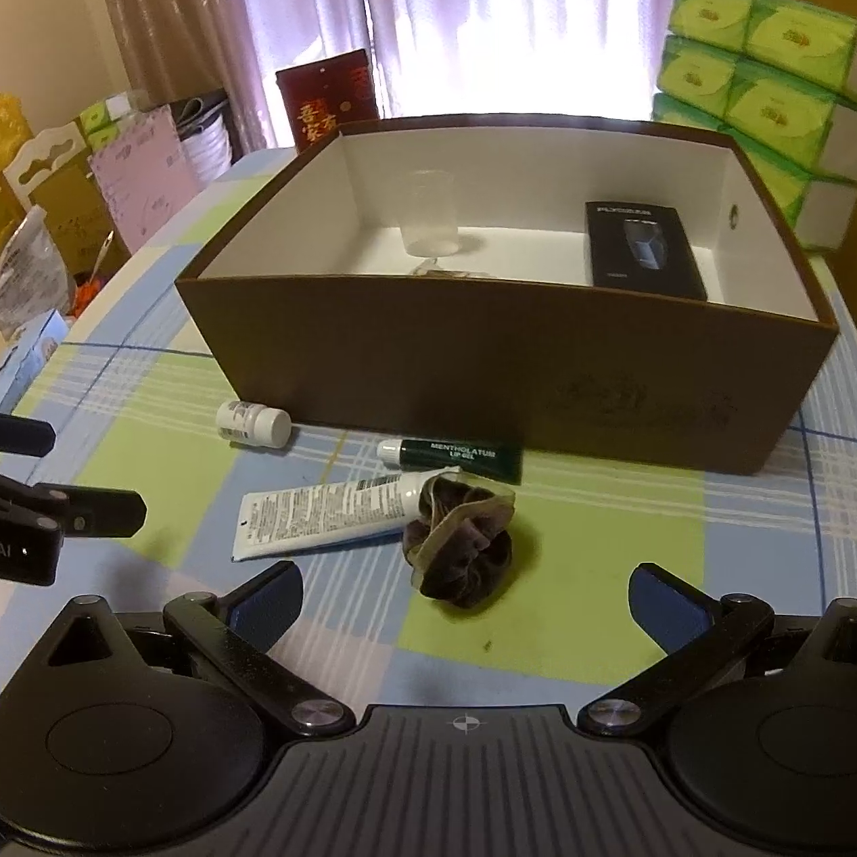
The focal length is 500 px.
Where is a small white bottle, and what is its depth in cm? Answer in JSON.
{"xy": [254, 425], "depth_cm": 29.2}
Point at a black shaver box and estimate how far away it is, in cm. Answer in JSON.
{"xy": [637, 244], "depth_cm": 32.6}
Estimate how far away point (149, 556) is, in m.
0.26
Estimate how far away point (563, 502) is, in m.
0.27
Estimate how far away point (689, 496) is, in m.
0.26
